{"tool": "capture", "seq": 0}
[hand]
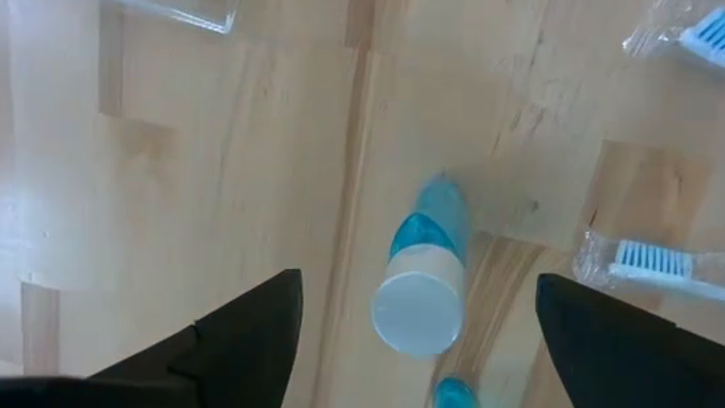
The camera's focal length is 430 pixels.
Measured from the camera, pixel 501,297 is 18.8 centimetres away.
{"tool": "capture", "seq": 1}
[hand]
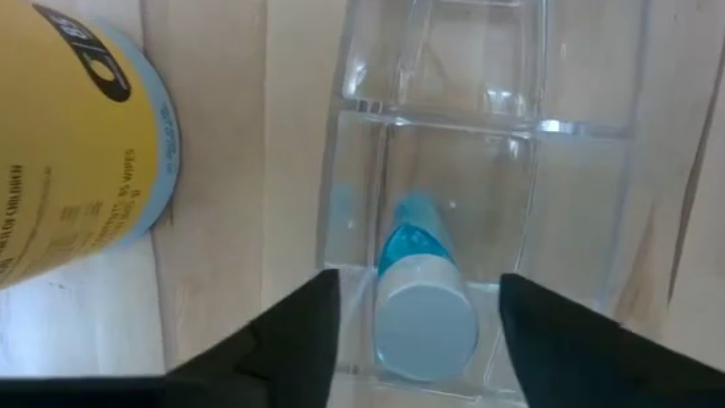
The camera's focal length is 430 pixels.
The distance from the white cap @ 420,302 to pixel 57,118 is 11.7 centimetres.
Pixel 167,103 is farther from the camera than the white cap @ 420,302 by 9.9 centimetres.
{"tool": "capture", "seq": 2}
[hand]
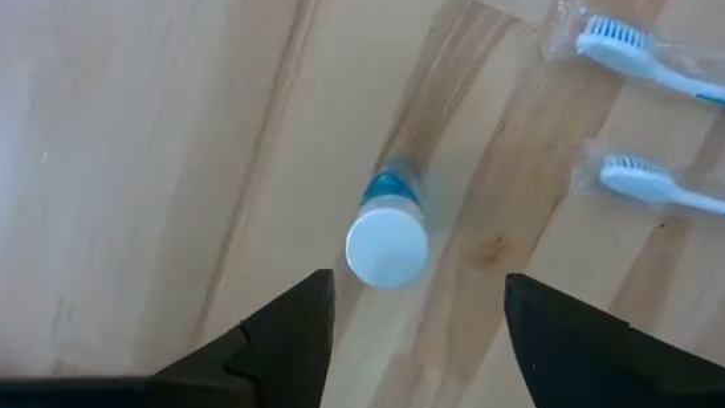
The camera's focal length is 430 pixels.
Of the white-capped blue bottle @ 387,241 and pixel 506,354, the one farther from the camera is pixel 506,354.
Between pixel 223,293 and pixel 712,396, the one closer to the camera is pixel 712,396.
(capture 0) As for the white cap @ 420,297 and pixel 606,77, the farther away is pixel 606,77.
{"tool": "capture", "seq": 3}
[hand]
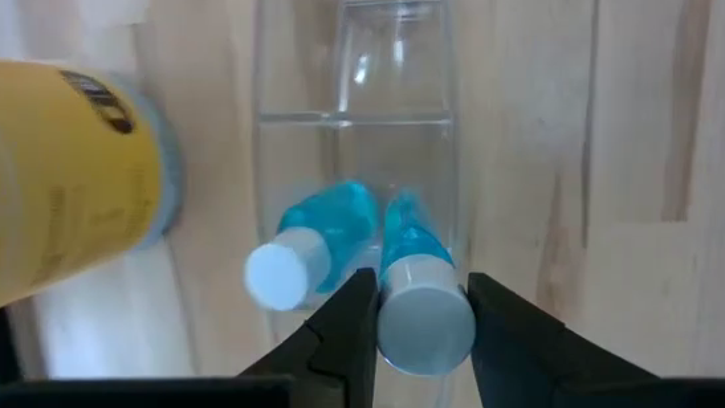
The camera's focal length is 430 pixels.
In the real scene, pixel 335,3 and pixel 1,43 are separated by 19.7 centimetres, point to point.
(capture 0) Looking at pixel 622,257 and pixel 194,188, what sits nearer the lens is pixel 622,257.
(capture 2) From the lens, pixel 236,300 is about 22.1 centimetres away.
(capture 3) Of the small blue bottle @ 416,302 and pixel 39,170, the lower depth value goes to the small blue bottle @ 416,302.
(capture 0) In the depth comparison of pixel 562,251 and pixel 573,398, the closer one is pixel 573,398.
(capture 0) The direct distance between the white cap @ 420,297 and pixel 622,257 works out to 11.5 centimetres.
